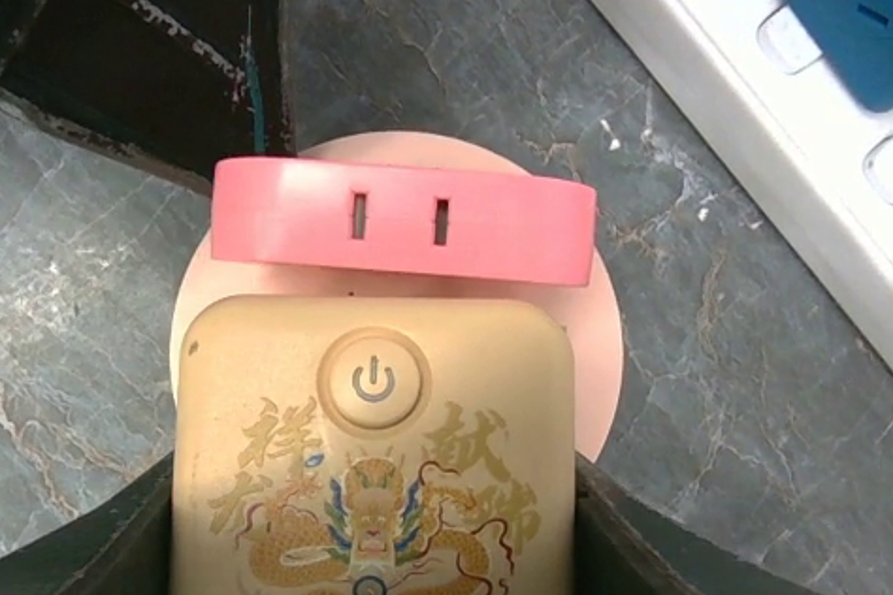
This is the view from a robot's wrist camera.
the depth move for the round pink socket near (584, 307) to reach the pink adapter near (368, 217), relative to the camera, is closer
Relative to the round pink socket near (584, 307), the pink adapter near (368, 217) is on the left in the image.
